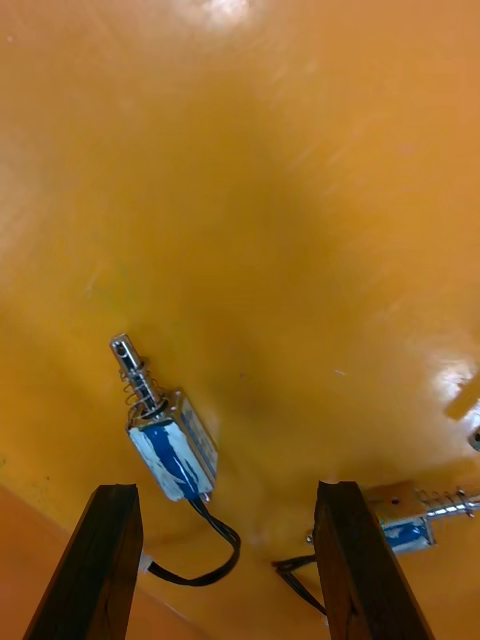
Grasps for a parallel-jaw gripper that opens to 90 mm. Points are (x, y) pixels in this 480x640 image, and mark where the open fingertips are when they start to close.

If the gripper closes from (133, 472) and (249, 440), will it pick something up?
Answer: Yes

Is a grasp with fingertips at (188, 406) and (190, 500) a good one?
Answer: No

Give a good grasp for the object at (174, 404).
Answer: [[134, 472], [246, 431]]

